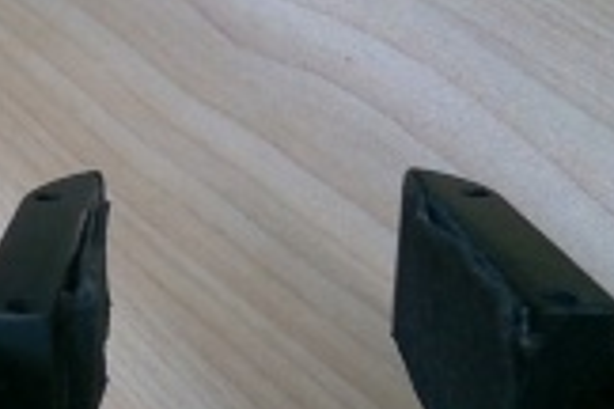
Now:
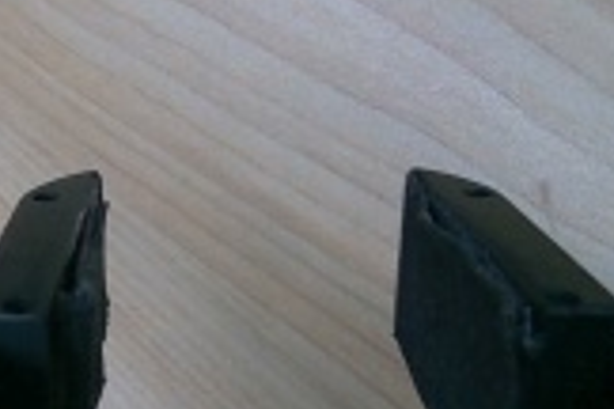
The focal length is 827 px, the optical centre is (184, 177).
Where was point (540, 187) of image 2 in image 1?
hidden
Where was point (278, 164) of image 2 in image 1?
[329, 301]
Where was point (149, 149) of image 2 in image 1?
[200, 273]
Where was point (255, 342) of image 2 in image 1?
out of view
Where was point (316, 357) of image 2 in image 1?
out of view
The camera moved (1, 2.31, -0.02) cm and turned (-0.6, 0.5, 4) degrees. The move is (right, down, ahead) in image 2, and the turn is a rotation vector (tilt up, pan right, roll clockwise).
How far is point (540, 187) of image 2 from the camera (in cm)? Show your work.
In image 1: hidden, so can't triangulate
Estimated depth: about 15.1 cm
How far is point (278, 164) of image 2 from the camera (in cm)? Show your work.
In image 1: (329, 301)
Lens distortion: small
Corrected for the turn = (329, 301) rotated by (0.6, -0.5, -4) degrees = (329, 282)
Parallax in y = 282 - 164 = 118 px
Pixels from centre = 282 - 177 = 105 px
Depth = (focal length * move down - pixels from centre * move ahead) / parallax = (827 * 2.31 - 105 * (-0.02)) / 118 = (1910.37 - (-2.1)) / 118 = 1912.47 / 118 = 16.2 cm
